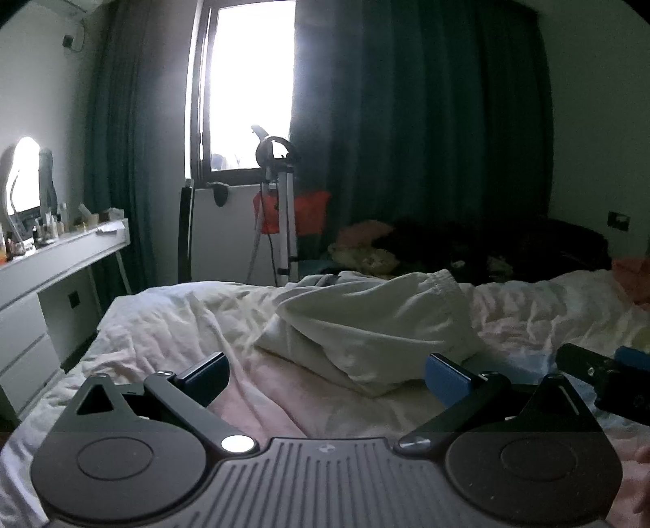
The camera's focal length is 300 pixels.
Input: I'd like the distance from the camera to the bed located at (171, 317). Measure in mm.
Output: 561 millimetres
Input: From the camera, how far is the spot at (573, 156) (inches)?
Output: 56.3 inches
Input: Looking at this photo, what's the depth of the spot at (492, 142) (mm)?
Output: 1568 millimetres
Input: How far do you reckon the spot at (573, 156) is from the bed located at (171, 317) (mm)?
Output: 2355 millimetres
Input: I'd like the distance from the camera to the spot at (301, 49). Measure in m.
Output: 1.330 metres
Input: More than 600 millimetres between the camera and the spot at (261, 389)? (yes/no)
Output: no
